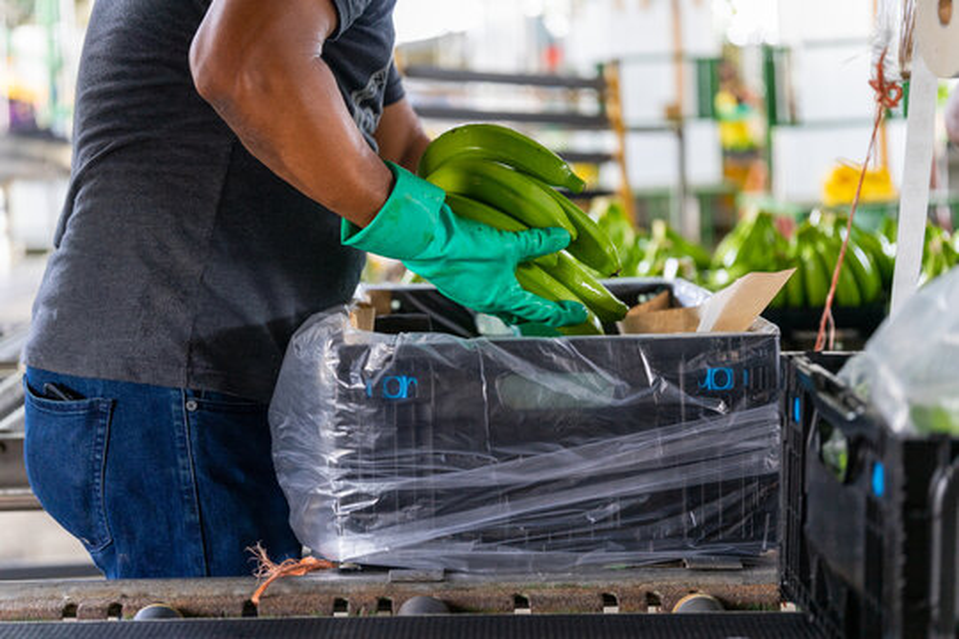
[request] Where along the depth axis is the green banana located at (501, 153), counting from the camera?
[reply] 2.03 m.
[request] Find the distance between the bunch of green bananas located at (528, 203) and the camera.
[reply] 2.01 m.
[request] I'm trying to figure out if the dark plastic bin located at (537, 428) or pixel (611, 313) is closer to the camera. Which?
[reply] The dark plastic bin located at (537, 428).
